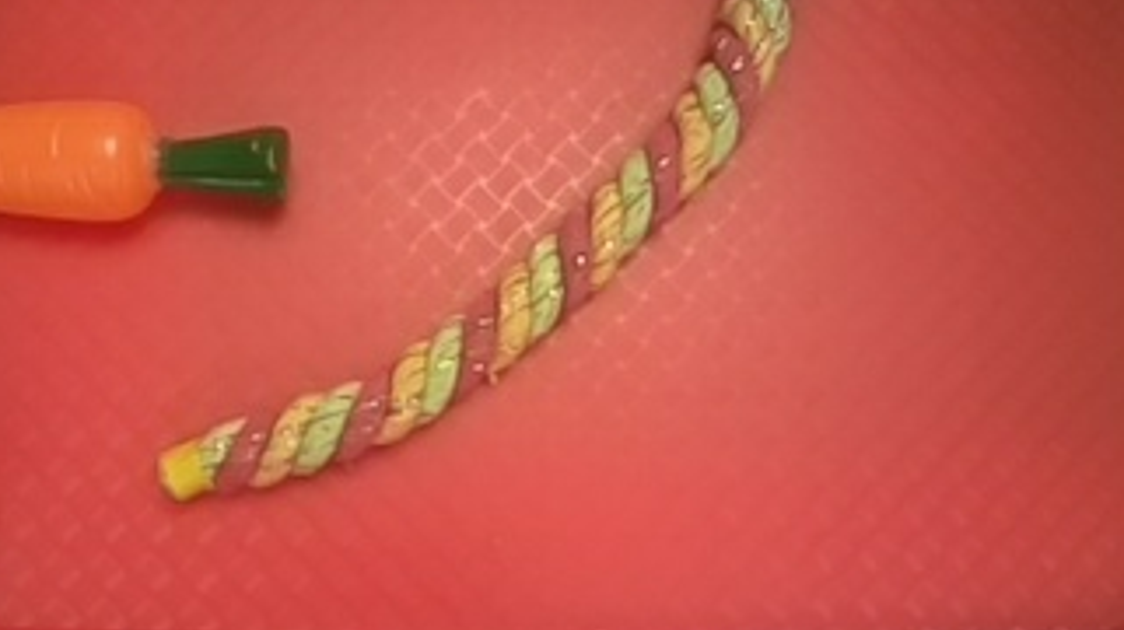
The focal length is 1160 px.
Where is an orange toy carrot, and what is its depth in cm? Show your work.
Location: (85, 162)
Edges: (43, 103), (43, 215)
Apparent size = 215 - 103 = 112 px
True size: about 2.7 cm
Depth = focal length * true size / apparent size = 1160 * 2.7 / 112 = 28.0 cm
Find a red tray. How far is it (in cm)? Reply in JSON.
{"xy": [943, 383], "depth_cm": 28.8}
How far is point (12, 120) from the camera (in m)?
0.274
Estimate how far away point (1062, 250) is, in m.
0.292
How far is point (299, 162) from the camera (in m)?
0.292
